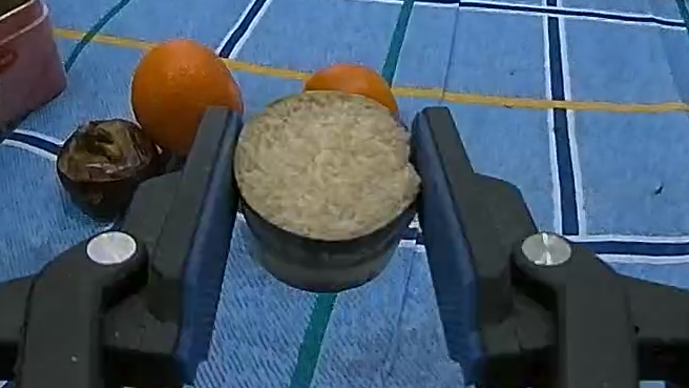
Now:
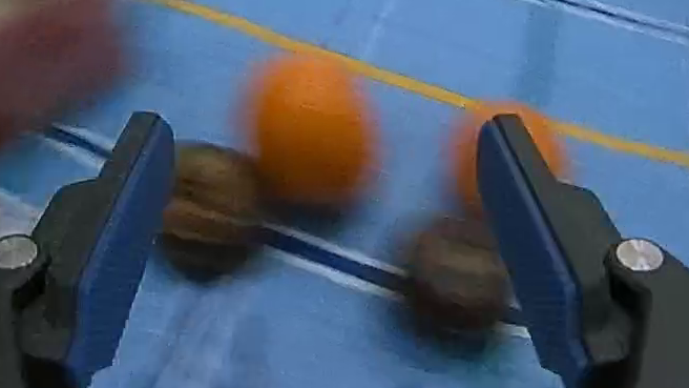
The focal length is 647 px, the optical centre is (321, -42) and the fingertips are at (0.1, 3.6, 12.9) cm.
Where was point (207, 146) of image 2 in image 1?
[113, 119]
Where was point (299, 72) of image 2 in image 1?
[170, 54]
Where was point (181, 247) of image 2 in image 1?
[76, 188]
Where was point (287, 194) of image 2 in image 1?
[172, 148]
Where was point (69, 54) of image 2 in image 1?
[21, 79]
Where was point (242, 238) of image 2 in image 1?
[129, 178]
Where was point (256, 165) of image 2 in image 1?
[137, 124]
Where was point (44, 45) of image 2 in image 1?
out of view
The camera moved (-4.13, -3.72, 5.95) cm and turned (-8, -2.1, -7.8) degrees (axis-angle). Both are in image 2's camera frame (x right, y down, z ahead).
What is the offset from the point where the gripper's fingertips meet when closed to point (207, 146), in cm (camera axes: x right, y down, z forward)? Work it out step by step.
Same point in image 1: (113, 119)
Lens distortion: noticeable, but triangulation still works here
Without the rotation = (113, 119) rotated by (8, 2.1, 7.8) degrees = (130, -2)
Shift in y = -2 − 146 = -148 px
Pixels from centre = -2 − (-42) = 40 px
Depth = (focal length × move down − pixels from centre × move ahead) / shift = (647 × (-3.72) − 40 × 5.95) / (-148) = (-2406.84 − 238) / (-148) = -2644.84 / (-148) = 17.9 cm
Right of the camera ≈ -3.3 cm
Down from the camera ≈ 5.4 cm
From the fingertips = (right, down, depth) − fingertips = (-3.3, 5.4, 17.9) − (0.1, 3.6, 12.9) = (-3.4, 1.8, 5.0) cm
Between the fingers? no
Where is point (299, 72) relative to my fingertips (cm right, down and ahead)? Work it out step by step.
Same point in image 1: (170, 54)
Lens distortion: small
Without the rotation = (170, 54) rotated by (8, 2.1, 7.8) degrees = (191, -57)
Shift in y = -57 − 72 = -129 px
Pixels from centre = -57 − (-42) = -15 px
Depth = (focal length × move down − pixels from centre × move ahead) / shift = (647 × (-3.72) − (-15) × 5.95) / (-129) = (-2406.84 − (-89.25)) / (-129) = -2317.59 / (-129) = 18.0 cm
Right of the camera = (x − centre x) × depth / focal length = (299 − 321) × 18.0 / 647 = -0.6 cm
Down from the camera = (y − centre y) × depth / focal length = (72 − (-42)) × 18.0 / 647 = 3.2 cm
From the fingertips = (right, down, depth) − fingertips = (-0.6, 3.2, 18.0) − (0.1, 3.6, 12.9) = (-0.7, -0.4, 5.1) cm
Between the fingers? no
